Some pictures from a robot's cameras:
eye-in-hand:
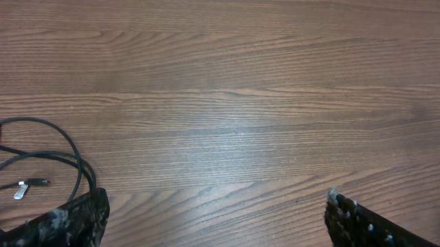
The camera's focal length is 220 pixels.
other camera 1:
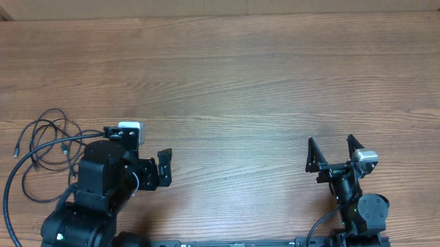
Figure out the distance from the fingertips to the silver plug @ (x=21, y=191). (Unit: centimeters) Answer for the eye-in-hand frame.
33.6
